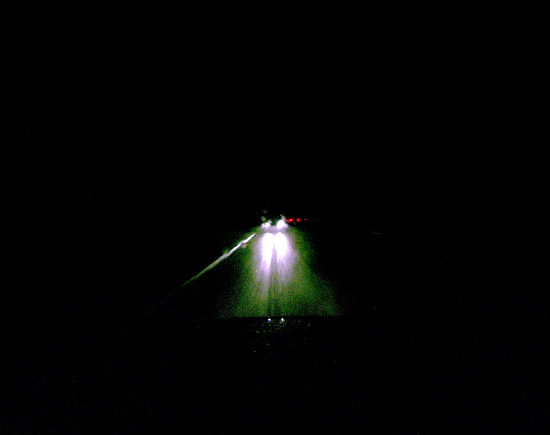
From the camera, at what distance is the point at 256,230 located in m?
22.2

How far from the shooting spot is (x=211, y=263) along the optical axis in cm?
678

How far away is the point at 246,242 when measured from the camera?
1345 cm

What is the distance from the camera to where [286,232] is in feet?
69.2

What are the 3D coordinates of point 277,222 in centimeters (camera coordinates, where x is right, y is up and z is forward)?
(21, -28, 2358)

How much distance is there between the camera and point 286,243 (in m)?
12.1

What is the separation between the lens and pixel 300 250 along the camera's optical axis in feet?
31.9

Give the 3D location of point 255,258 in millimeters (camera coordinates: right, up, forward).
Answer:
(-854, -1623, 8083)

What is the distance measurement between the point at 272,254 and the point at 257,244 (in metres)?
3.93

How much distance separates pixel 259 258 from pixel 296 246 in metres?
3.39

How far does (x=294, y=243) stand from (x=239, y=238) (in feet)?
15.1

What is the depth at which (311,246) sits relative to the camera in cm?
1078

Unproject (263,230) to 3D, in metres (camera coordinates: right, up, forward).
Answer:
(-1.66, -1.43, 24.54)

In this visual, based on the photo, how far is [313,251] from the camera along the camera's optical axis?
9.22 metres

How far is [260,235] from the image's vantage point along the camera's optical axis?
18481 millimetres
